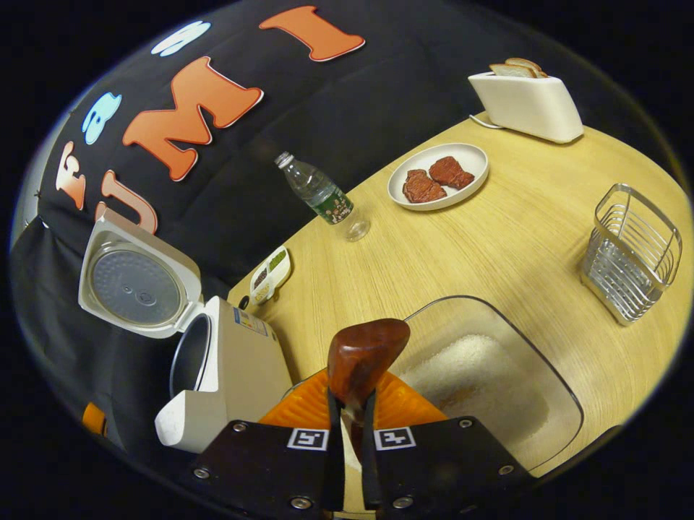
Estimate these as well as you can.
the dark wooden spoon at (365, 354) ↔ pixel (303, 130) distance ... 0.58 meters.
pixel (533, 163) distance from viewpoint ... 0.26 meters.
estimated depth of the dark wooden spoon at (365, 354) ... 0.08 meters.
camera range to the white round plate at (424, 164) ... 0.43 meters.
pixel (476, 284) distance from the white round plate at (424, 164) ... 0.33 meters.
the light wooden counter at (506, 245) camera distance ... 0.24 meters.
